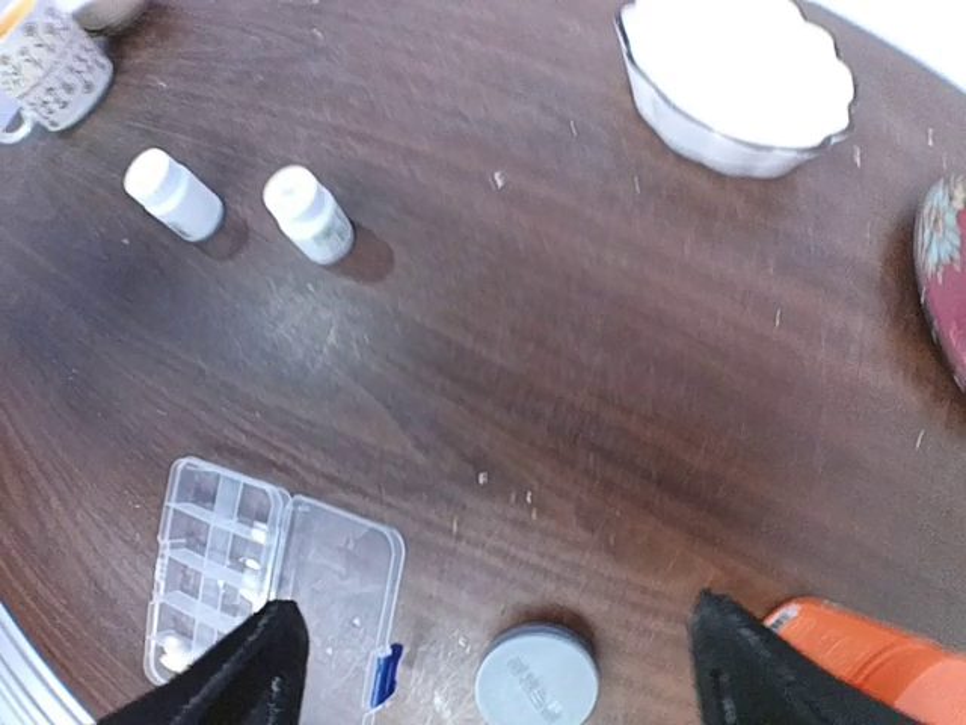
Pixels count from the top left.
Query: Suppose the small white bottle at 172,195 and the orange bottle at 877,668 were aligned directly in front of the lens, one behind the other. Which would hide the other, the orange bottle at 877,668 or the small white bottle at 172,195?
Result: the orange bottle
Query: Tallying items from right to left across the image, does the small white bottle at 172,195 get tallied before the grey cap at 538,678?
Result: no
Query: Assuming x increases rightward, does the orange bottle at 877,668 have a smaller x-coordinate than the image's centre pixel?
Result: no
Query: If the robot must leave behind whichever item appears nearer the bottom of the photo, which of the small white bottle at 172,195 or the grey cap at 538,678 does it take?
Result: the small white bottle
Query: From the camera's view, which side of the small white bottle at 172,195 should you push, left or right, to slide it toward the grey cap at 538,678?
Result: left
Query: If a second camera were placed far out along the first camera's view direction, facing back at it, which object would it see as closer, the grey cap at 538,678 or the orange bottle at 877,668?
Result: the grey cap
